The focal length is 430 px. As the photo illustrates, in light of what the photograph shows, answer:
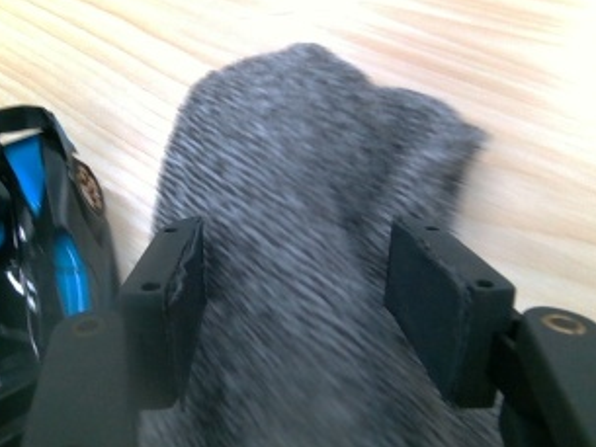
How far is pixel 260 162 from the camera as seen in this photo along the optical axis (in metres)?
0.145

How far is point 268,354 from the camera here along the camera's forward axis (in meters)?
0.109

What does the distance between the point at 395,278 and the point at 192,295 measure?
48mm

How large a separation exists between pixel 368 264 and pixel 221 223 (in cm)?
4.7

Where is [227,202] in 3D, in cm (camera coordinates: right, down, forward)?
(-2.3, -0.7, 13.8)

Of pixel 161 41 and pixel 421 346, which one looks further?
pixel 161 41

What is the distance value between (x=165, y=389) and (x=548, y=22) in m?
0.188

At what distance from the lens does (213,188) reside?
14.2 centimetres

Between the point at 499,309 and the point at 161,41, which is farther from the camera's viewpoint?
the point at 161,41

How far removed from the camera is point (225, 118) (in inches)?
6.27

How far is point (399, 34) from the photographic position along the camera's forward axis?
0.176m

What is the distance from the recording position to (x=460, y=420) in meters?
0.094

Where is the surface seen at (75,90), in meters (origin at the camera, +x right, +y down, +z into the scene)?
(-0.099, -0.059, 0.181)

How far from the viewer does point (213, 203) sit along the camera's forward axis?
13.9cm

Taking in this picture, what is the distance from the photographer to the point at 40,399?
0.165 ft

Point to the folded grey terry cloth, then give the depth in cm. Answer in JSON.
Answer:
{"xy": [305, 186], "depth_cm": 13.9}

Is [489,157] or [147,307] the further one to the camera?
[489,157]

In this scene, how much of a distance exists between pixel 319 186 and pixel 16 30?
0.595 ft
